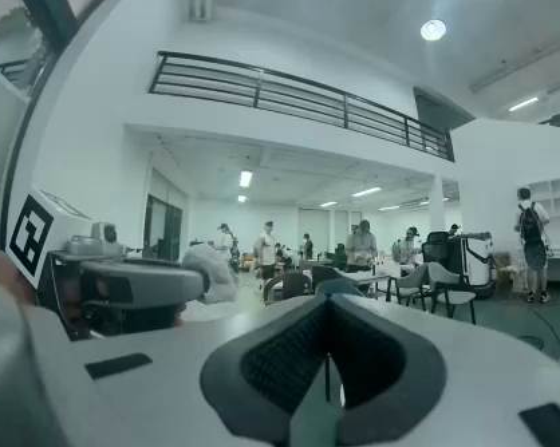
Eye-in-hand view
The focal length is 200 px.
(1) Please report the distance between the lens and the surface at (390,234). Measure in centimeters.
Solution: ~644.1 centimeters
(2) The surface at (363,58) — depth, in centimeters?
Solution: ~348.2 centimeters
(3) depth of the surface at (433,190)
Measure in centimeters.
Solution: ~355.5 centimeters
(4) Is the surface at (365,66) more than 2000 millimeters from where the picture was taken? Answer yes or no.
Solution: yes
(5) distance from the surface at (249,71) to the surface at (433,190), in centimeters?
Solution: ~442.4 centimeters
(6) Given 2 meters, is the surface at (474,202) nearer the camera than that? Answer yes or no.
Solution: no
